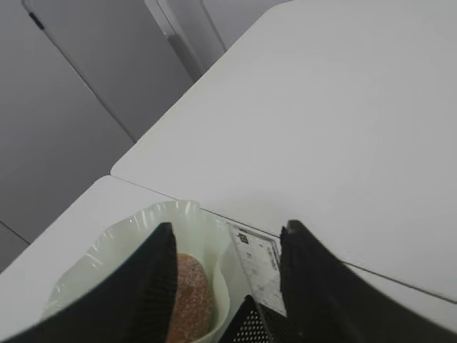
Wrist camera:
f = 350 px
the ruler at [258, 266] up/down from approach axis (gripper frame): Down 4.1 cm.
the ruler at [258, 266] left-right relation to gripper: Right.
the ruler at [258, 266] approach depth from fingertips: 2.9 cm.
